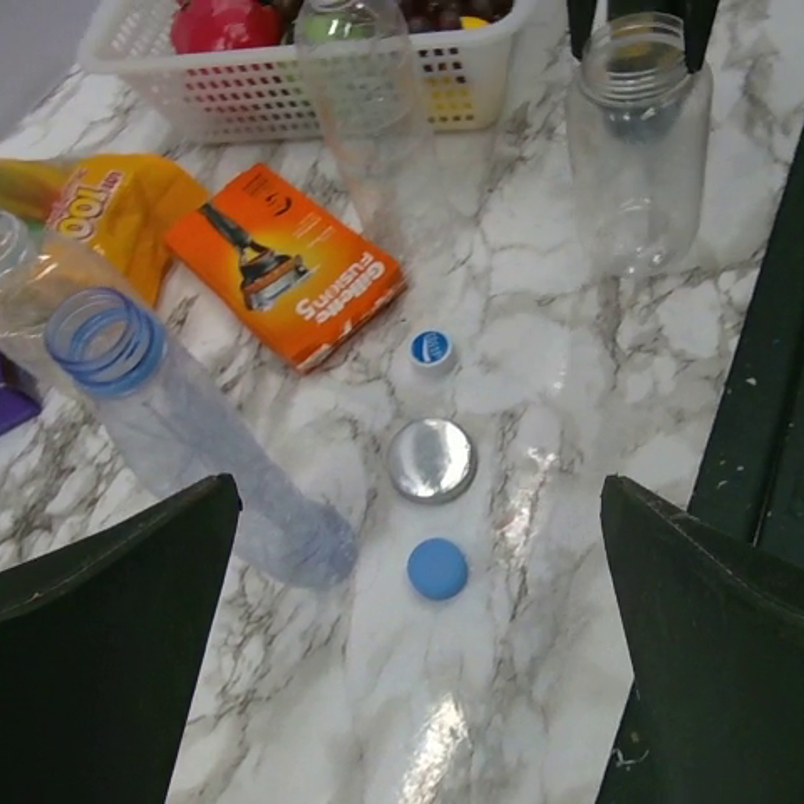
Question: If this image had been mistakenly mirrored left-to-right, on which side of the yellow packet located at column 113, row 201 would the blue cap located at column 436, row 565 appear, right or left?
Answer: left

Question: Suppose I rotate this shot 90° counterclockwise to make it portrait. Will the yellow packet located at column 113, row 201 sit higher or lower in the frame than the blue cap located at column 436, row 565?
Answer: lower

